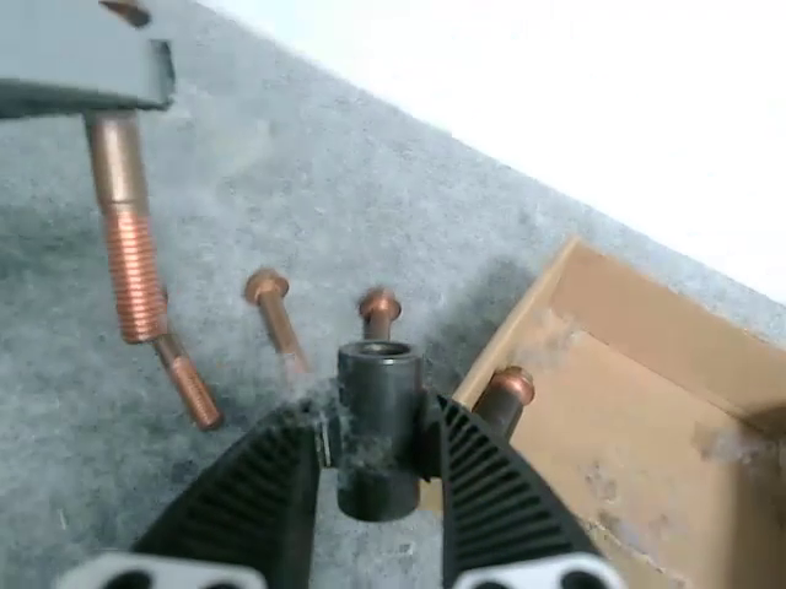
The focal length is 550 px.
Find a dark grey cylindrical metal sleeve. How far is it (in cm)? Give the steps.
Location: (381, 387)
Opposite edges: (380, 341), (380, 520)
Apparent size = 520 − 341 = 179 px
Actual size ≈ 3.7 cm
Distance from the camera = focal length × actual size ÷ apparent size = 550 × 3.7 ÷ 179 = 11.4 cm
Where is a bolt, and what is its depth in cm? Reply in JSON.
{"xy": [265, 291], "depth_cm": 26.4}
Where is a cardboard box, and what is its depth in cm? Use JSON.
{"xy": [653, 423], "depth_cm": 28.9}
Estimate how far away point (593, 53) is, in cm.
41.6
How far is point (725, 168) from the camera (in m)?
0.41
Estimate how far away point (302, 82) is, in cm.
48.7
